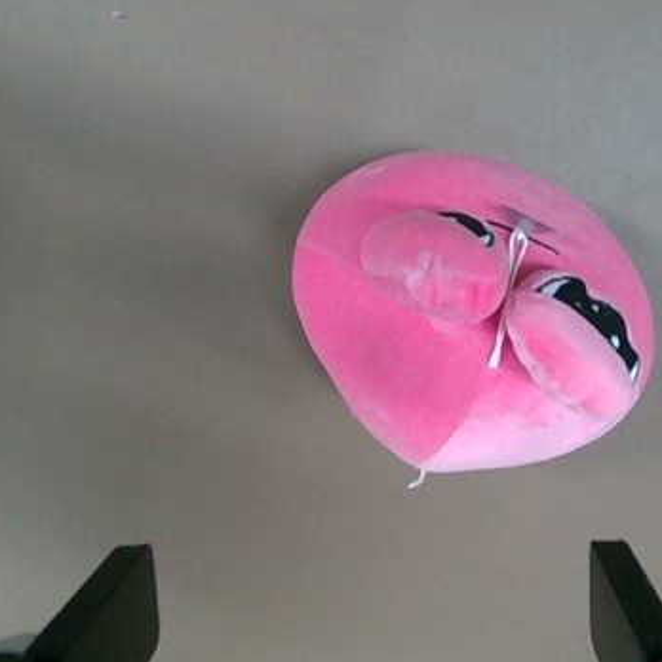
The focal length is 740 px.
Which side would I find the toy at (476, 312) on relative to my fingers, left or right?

right

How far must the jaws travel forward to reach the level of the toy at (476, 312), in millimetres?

93 mm

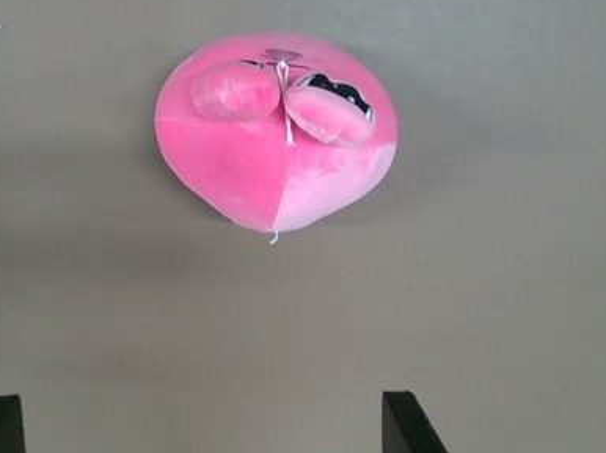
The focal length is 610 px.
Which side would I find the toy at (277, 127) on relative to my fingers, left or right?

right

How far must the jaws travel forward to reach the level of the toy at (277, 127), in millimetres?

231 mm

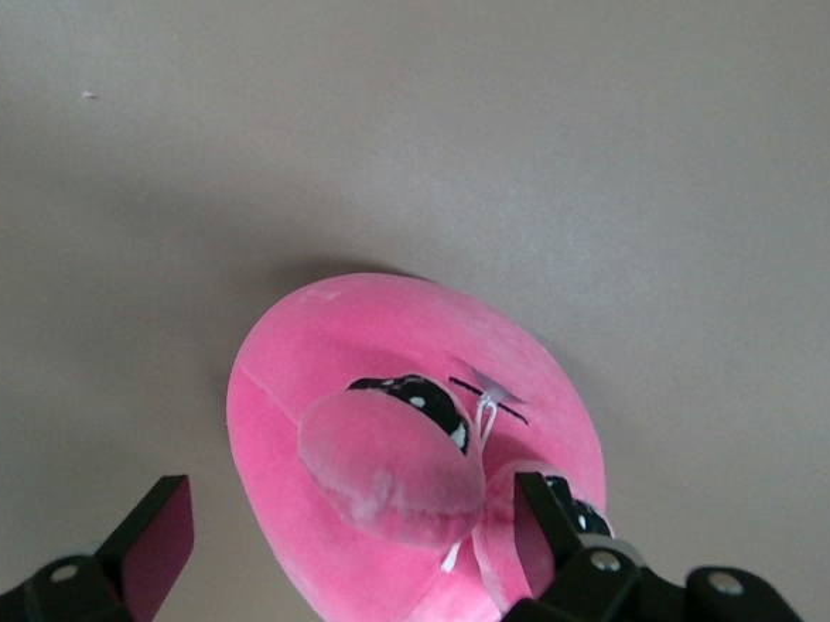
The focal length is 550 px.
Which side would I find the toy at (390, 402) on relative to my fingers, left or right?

right

